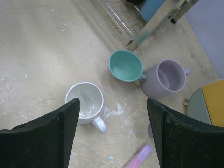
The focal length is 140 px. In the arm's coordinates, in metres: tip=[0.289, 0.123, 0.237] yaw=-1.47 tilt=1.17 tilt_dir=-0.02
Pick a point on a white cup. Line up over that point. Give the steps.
White cup: pixel (85, 102)
Spot straight below the gripper: (93, 112)
Offset right in the image ≈ -0.019 m
Offset up in the image ≈ 0.028 m
Image right, in the arm's axes = (cos(yaw), sin(yaw)) = (cos(-1.47), sin(-1.47)) = (0.101, -0.995)
Image up, in the arm's axes = (-sin(yaw), cos(yaw)) = (0.995, 0.101)
Move = offset right · image right + offset up · image up = -0.019 · (0.101, -0.995) + 0.028 · (0.995, 0.101) = (0.026, 0.022) m
New position = tip + move = (0.289, 0.123) + (0.026, 0.022) = (0.315, 0.145) m
Length of the move = √(0.026² + 0.022²) = 0.034 m
Lined up already (within 0.02 m)? 0.034 ≥ 0.02, so no
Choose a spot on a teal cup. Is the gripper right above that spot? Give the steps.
Teal cup: pixel (125, 65)
Spot straight below the gripper: (93, 112)
Offset right in the image ≈ 0.090 m
Offset up in the image ≈ 0.138 m
Image right, in the arm's axes = (cos(yaw), sin(yaw)) = (cos(-1.47), sin(-1.47)) = (0.101, -0.995)
Image up, in the arm's axes = (-sin(yaw), cos(yaw)) = (0.995, 0.101)
Move = offset right · image right + offset up · image up = 0.090 · (0.101, -0.995) + 0.138 · (0.995, 0.101) = (0.146, -0.076) m
New position = tip + move = (0.289, 0.123) + (0.146, -0.076) = (0.435, 0.047) m
Length of the move = √(0.146² + (-0.076)²) = 0.165 m
Lined up (within 0.02 m)? 0.165 ≥ 0.02, so no
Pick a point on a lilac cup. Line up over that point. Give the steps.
Lilac cup: pixel (164, 77)
Spot straight below the gripper: (93, 112)
Offset right in the image ≈ 0.224 m
Offset up in the image ≈ 0.113 m
Image right, in the arm's axes = (cos(yaw), sin(yaw)) = (cos(-1.47), sin(-1.47)) = (0.101, -0.995)
Image up, in the arm's axes = (-sin(yaw), cos(yaw)) = (0.995, 0.101)
Move = offset right · image right + offset up · image up = 0.224 · (0.101, -0.995) + 0.113 · (0.995, 0.101) = (0.135, -0.211) m
New position = tip + move = (0.289, 0.123) + (0.135, -0.211) = (0.424, -0.088) m
Length of the move = √(0.135² + (-0.211)²) = 0.250 m
Lined up already (within 0.02 m)? 0.250 ≥ 0.02, so no
